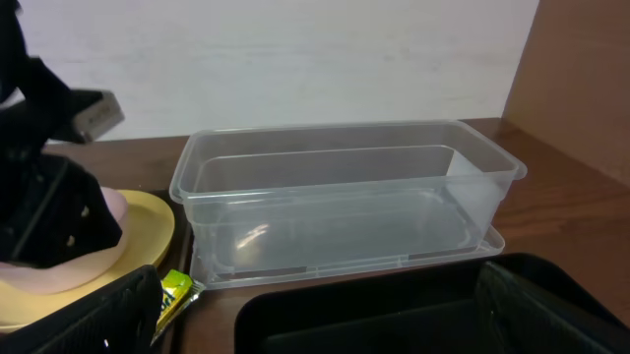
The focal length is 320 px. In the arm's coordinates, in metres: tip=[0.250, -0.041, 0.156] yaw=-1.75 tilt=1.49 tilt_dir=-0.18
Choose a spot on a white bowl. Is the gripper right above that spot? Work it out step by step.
White bowl: at (55, 279)
Going straight down, the gripper lands: below the image
Error right in the image ≈ -0.217 m
Error up in the image ≈ 0.121 m
Image right, in the arm's axes = (cos(yaw), sin(yaw)) = (cos(-1.75), sin(-1.75)) = (-0.178, -0.984)
Image up, in the arm's axes = (-sin(yaw), cos(yaw)) = (0.984, -0.178)
Move = error right × image right + error up × image up = -0.217 × (-0.178, -0.984) + 0.121 × (0.984, -0.178) = (0.158, 0.192) m
Goal = tip + move = (0.250, -0.041) + (0.158, 0.192) = (0.408, 0.151) m
Distance to move = √(0.158² + 0.192²) = 0.249 m
Lined up (within 0.02 m)? 0.249 ≥ 0.02, so no
